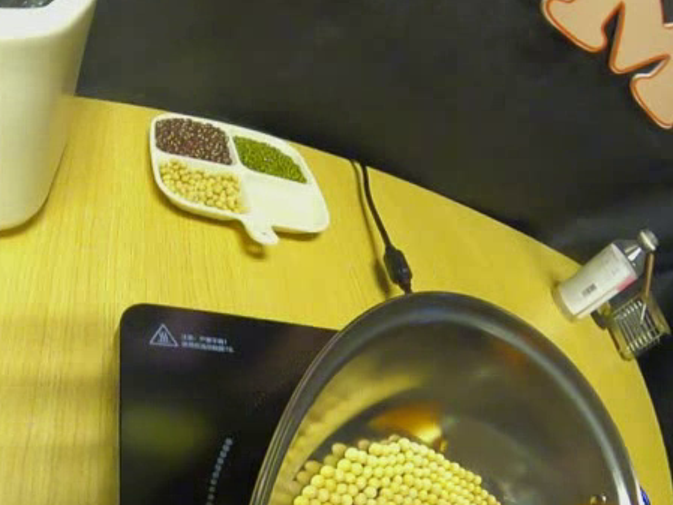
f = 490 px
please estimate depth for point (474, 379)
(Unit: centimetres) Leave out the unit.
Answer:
22.7
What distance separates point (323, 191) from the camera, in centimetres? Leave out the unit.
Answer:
49.6
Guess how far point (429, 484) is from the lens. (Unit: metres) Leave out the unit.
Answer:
0.210
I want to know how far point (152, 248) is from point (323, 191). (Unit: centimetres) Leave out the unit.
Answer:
22.5
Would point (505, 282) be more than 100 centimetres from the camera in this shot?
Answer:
No.
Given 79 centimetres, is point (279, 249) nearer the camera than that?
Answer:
Yes.
